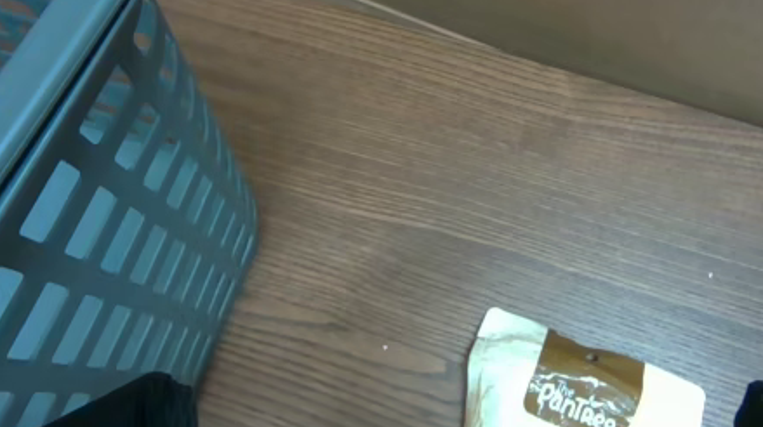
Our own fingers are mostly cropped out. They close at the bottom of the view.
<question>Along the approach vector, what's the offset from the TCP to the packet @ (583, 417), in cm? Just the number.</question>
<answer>19.3</answer>
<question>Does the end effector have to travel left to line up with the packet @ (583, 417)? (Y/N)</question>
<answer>N</answer>
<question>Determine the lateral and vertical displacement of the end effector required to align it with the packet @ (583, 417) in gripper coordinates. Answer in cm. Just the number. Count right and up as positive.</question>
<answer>7.9, -20.5</answer>
